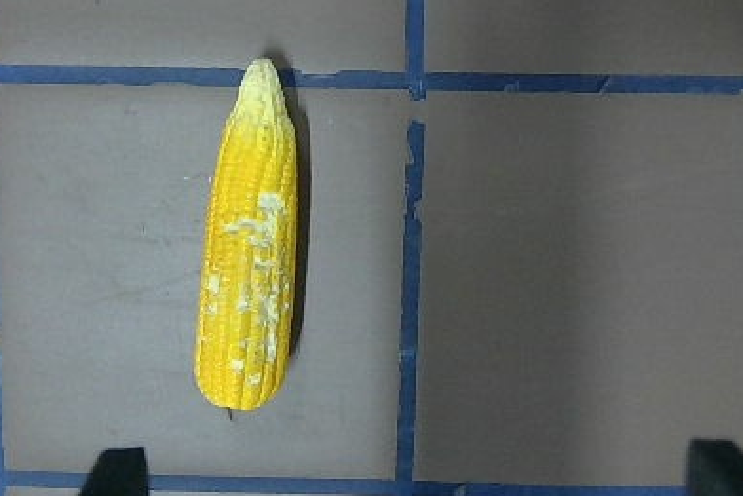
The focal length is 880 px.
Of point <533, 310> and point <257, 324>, point <257, 324> is higher.
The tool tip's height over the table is 0.331 m.
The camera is 0.482 m above the table.
